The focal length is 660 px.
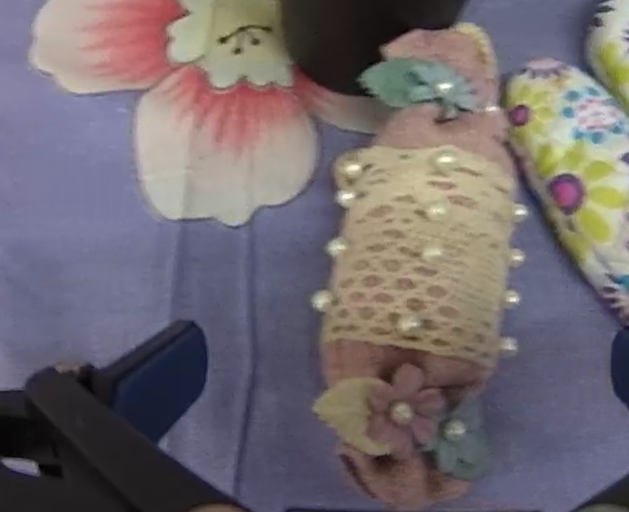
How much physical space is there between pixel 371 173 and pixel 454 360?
0.188 feet

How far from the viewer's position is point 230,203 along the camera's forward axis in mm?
217

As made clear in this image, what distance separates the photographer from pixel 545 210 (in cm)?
21.3

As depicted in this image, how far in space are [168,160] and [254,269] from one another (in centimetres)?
5.0

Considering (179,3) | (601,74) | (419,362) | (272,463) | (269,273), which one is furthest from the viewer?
(179,3)

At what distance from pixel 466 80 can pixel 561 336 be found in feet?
0.289

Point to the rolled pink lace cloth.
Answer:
(421,237)

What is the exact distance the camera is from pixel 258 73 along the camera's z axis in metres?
0.240

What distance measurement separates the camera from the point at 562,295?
0.205 m

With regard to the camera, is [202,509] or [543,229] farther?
[543,229]

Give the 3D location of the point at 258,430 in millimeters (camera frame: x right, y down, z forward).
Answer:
(-17, 51, 189)

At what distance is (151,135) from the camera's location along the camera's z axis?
226mm

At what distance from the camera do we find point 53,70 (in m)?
0.237

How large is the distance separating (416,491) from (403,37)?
0.444ft

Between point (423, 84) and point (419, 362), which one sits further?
point (423, 84)

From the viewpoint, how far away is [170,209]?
21.5 cm

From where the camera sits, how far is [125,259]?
208mm

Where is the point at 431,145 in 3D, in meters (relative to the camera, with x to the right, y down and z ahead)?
(0.033, -0.031, 0.181)
